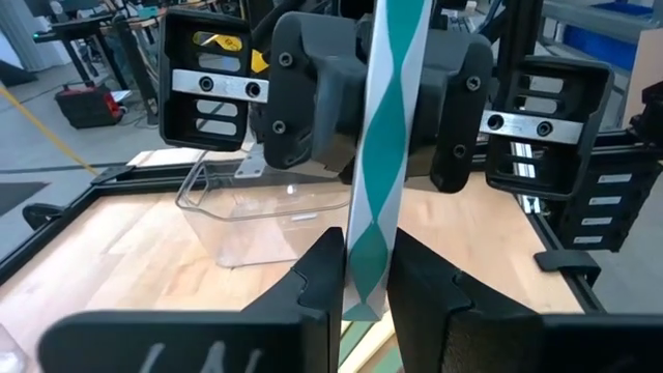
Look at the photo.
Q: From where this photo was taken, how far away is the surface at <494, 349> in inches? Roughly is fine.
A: 2 in or so.
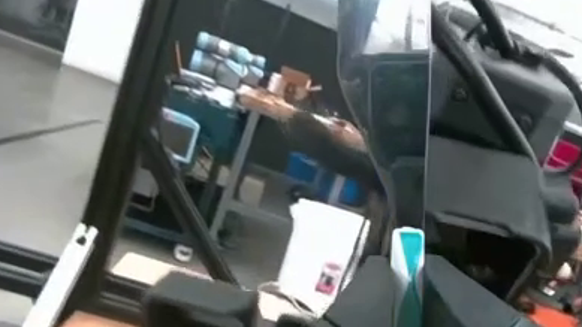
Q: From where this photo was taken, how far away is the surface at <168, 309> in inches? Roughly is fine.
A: 6 in or so.
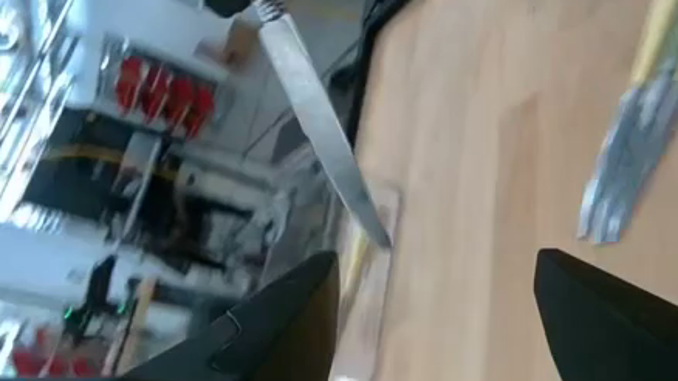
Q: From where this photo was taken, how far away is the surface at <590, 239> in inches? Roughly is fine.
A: 12 in or so.
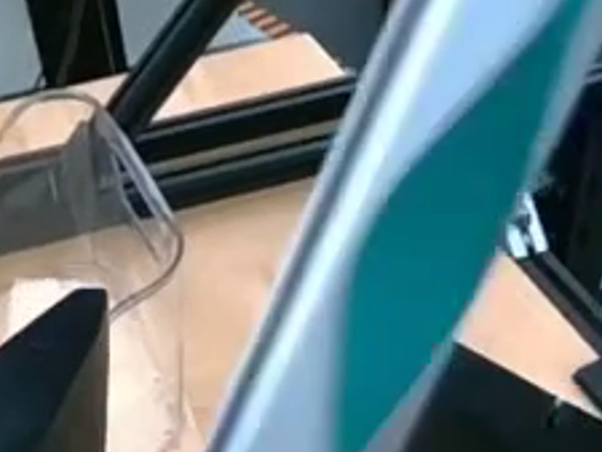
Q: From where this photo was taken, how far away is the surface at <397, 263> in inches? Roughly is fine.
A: 2 in or so.
